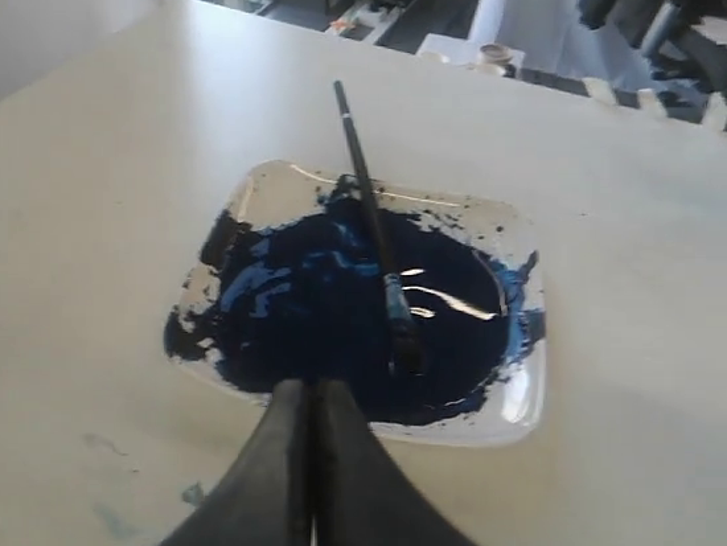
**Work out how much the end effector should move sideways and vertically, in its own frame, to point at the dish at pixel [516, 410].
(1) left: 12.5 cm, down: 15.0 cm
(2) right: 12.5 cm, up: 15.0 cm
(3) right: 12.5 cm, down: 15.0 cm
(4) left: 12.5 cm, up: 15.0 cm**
3

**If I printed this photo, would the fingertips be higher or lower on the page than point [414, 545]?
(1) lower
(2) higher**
2

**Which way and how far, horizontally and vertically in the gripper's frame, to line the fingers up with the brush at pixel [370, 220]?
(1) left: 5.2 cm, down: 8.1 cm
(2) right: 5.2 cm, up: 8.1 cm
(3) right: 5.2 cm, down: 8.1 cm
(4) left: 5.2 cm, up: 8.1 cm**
3

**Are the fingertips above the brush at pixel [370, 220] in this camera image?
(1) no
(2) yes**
1

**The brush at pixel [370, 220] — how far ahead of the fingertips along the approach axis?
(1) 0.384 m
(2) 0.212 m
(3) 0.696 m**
1

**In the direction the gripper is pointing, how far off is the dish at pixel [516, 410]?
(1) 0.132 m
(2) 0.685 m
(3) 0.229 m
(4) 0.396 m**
3

